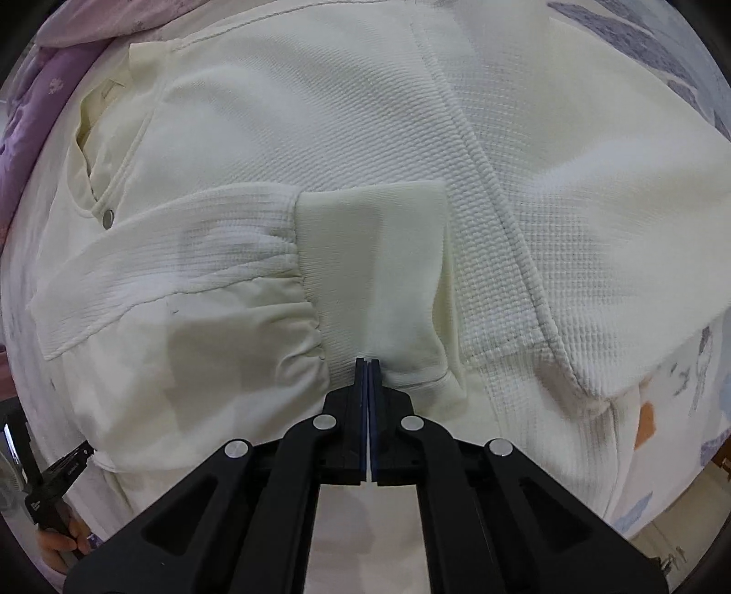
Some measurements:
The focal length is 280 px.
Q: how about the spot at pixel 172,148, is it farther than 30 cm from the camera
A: No.
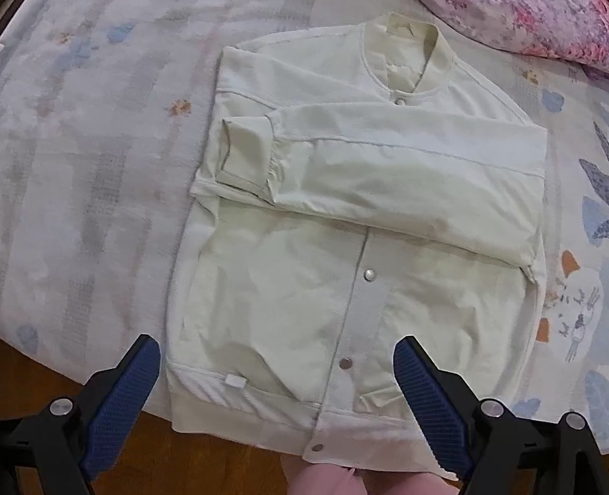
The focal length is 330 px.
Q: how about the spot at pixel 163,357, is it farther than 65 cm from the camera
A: No.
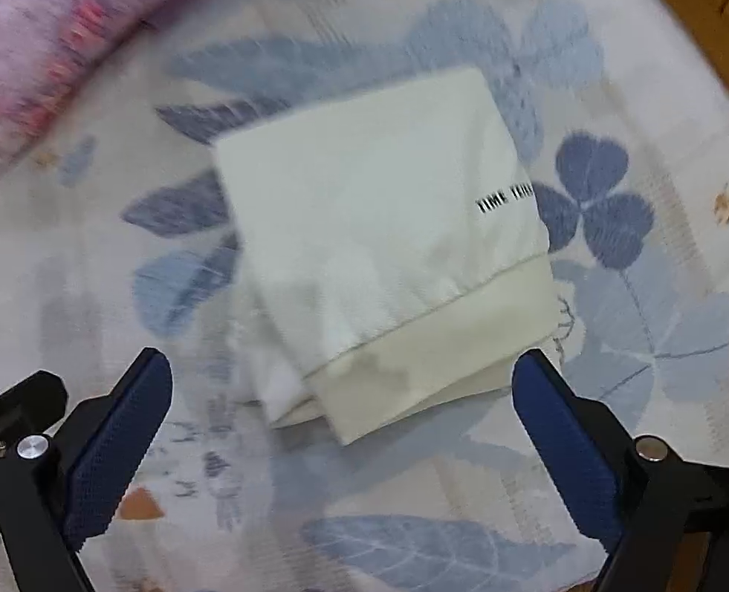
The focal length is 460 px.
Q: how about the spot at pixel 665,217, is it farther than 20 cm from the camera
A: Yes.
